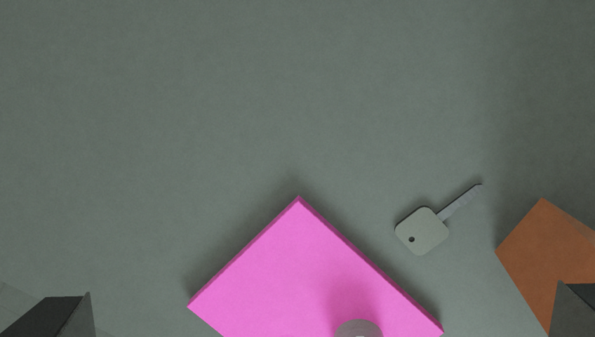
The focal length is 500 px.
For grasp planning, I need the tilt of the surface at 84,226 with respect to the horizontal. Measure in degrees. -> 0°
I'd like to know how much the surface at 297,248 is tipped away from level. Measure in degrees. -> 0°
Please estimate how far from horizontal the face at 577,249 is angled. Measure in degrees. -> 90°
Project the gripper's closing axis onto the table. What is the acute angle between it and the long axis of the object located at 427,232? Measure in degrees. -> 43°
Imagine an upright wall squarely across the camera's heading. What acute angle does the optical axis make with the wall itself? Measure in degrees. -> 20°
